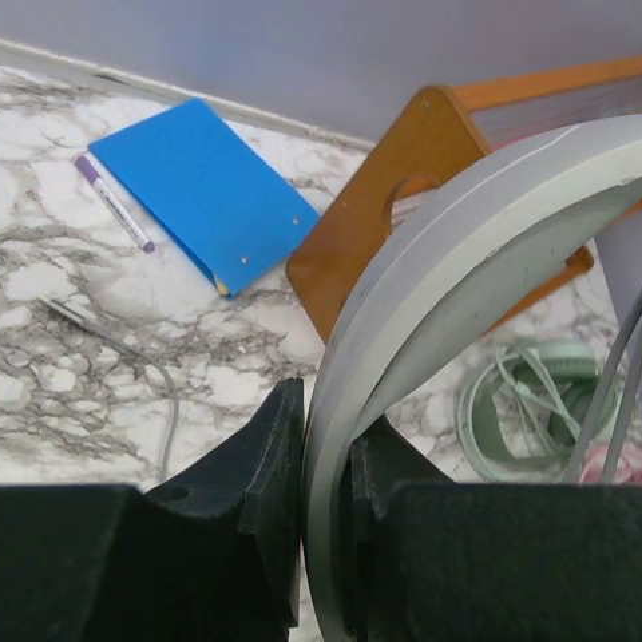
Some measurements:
(1) To keep a napkin apart from the blue folder, which side of the photo, right or left, should it be placed on? Format: JSON
Solution: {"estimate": "right"}
(2) Which of the headset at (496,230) or the blue folder could the wrist camera touch with a shorter straight move? Format: JSON
Solution: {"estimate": "the headset"}
(3) In this photo, which edge of the headset faces toward the blue folder: left or right? Format: JSON
Solution: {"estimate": "left"}
(4) If a hook dragged the headset horizontally until it lined up with the picture's centre, would it move left or right? Format: JSON
Solution: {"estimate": "left"}
